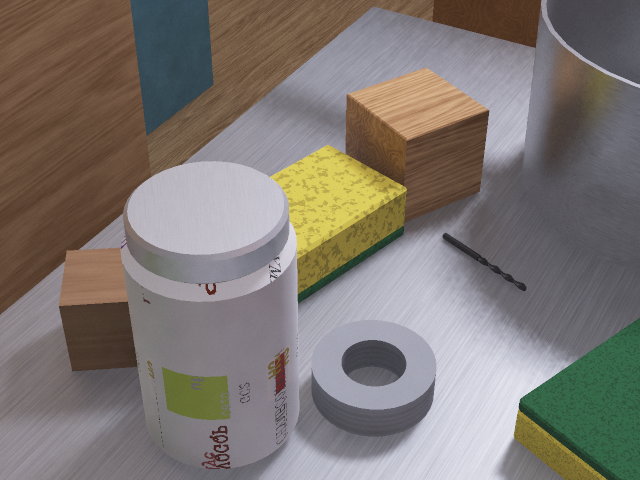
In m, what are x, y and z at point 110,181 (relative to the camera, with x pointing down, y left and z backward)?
(-0.060, 0.217, -1.082)

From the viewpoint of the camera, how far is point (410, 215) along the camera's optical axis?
63.1 centimetres

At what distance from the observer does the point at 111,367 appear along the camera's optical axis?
0.54m

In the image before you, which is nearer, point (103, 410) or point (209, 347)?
point (209, 347)

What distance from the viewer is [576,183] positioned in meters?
0.59

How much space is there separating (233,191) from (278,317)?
56 millimetres

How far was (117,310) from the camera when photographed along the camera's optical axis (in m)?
0.51

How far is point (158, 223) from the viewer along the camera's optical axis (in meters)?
0.42

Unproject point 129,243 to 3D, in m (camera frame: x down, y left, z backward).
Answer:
(0.001, 0.077, -0.422)

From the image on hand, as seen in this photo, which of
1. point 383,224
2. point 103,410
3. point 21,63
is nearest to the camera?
point 103,410

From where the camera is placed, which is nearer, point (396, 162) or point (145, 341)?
point (145, 341)

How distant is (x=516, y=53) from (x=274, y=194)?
0.42m

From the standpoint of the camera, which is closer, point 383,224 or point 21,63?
point 383,224

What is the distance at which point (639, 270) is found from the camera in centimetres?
59.6

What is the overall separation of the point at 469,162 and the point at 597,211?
3.34 inches

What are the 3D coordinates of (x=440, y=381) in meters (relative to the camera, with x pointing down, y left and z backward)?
(0.072, -0.061, -0.530)

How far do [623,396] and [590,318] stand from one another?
8.6 cm

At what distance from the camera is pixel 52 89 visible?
958 mm

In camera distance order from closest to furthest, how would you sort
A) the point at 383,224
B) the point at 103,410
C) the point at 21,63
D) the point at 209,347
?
the point at 209,347, the point at 103,410, the point at 383,224, the point at 21,63

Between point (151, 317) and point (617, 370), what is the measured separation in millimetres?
224

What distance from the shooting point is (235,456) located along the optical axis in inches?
18.67

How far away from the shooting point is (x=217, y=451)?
18.52 inches

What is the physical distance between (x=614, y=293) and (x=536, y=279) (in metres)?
0.04
